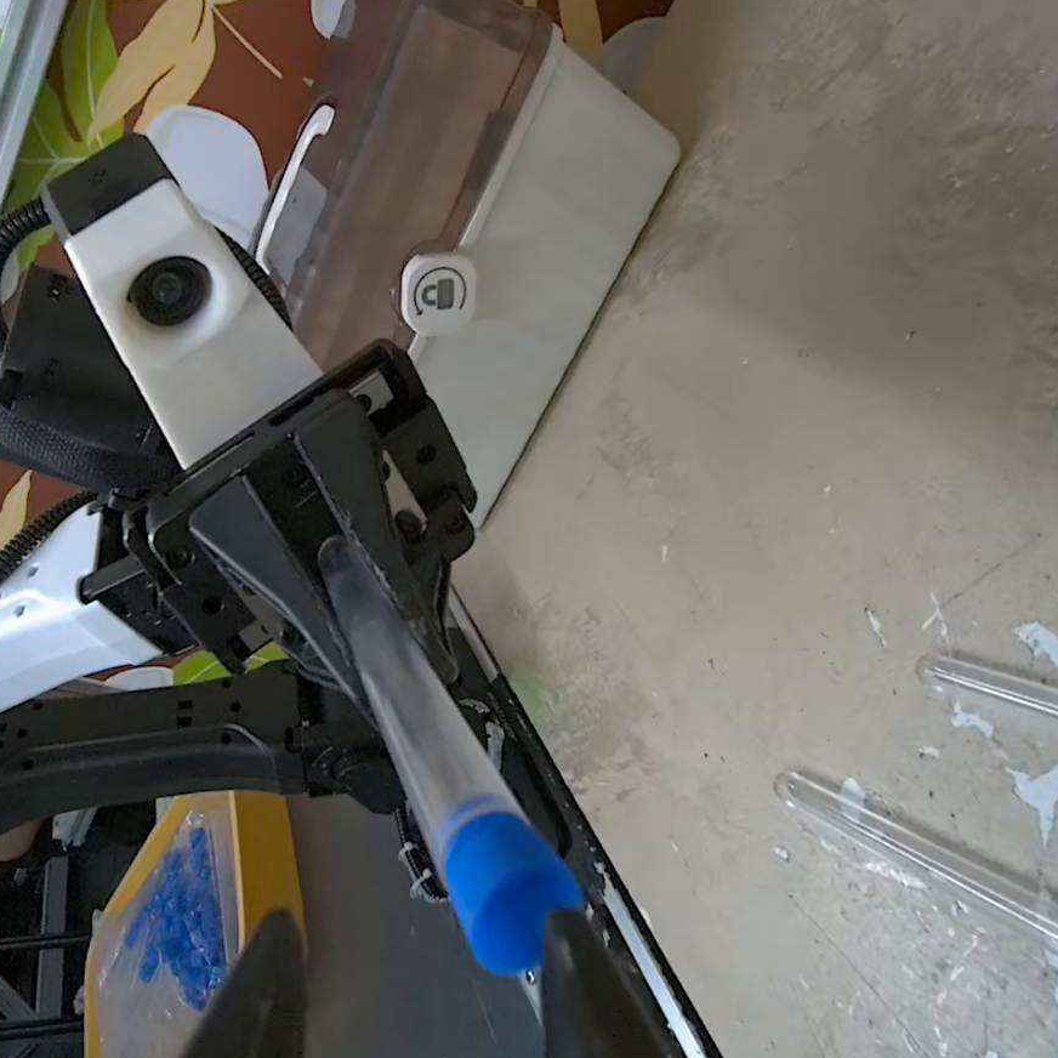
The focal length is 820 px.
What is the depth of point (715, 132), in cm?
54.8
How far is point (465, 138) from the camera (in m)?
0.509
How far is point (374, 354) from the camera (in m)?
0.260
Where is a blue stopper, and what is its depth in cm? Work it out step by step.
Pixel: (511, 883)
Edge pixels: (457, 916), (563, 864)
Size in pixels = sqrt((563 - 457)^2 + (916 - 864)^2) = 118 px
Actual size: about 1.6 cm
Depth = focal length * actual size / size in pixels = 820 * 1.6 / 118 = 11.1 cm
